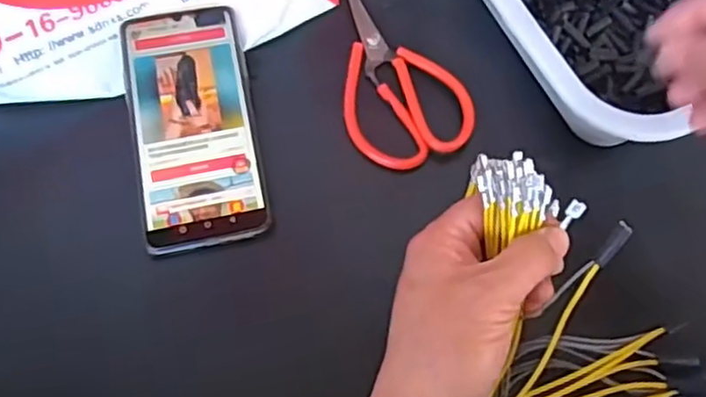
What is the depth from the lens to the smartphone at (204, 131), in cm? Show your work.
Edge pixels: (171, 12), (211, 247)
True size across the line of sight ≈ 15.8 cm
Size in pixels = √((211 − 171)² + (247 − 12)²) = 238 px
Focal length ≈ 690 px
Distance = focal length × true size ÷ size in pixels = 690 × 15.8 ÷ 238 = 45.8 cm
